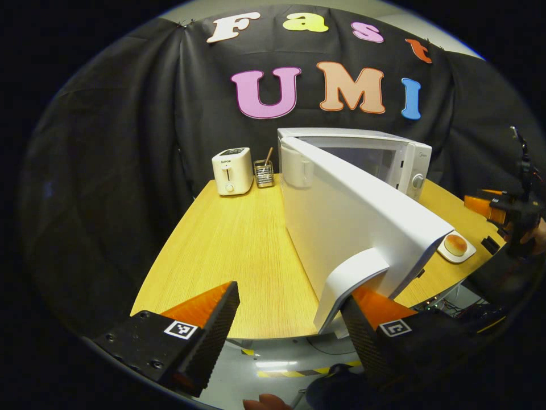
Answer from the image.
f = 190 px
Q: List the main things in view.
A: microwave, toaster, wire holder, bun on a dish, table, black curtain, colourful letters, gripper fingers
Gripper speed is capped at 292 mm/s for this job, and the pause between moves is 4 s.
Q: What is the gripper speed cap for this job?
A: 292 mm/s
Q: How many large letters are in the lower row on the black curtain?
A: three
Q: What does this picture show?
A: A gripper is at the open door of a white microwave on a light wooden table, with a toaster behind and colourful letters on a black curtain.
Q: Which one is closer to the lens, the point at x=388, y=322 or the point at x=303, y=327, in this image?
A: That would be the point at x=388, y=322.
